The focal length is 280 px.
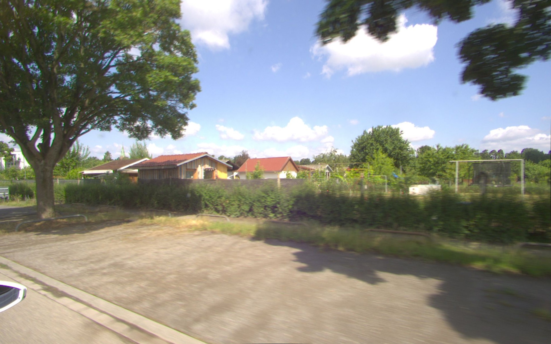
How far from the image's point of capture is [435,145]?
3506cm

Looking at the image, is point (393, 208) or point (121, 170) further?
point (121, 170)

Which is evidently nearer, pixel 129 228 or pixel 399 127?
pixel 129 228

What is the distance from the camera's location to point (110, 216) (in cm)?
1078

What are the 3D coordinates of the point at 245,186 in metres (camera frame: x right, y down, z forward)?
(-1.25, 0.36, 11.72)

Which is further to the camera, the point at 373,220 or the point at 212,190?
the point at 212,190

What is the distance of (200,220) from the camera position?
9216 mm

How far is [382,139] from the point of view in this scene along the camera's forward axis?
142 feet

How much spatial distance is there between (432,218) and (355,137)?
1684 inches

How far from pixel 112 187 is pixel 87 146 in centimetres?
1660

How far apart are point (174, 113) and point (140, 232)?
649 cm

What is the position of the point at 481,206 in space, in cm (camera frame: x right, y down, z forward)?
(511, 70, 700)

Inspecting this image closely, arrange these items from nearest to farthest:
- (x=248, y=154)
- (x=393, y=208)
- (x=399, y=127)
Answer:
(x=393, y=208) < (x=399, y=127) < (x=248, y=154)

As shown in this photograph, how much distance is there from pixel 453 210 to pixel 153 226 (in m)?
8.53

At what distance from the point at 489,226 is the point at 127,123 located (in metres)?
14.2

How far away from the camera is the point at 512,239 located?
661 cm

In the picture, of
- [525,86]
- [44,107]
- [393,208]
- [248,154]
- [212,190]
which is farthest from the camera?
[248,154]

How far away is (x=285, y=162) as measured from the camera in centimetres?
2558

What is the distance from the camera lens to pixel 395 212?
7.93m

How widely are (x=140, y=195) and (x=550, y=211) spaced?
1540 centimetres

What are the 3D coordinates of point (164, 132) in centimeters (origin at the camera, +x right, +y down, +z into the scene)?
(-502, -194, 1274)

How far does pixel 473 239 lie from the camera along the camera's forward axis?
7004 millimetres

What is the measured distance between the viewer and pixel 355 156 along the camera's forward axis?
4690 centimetres
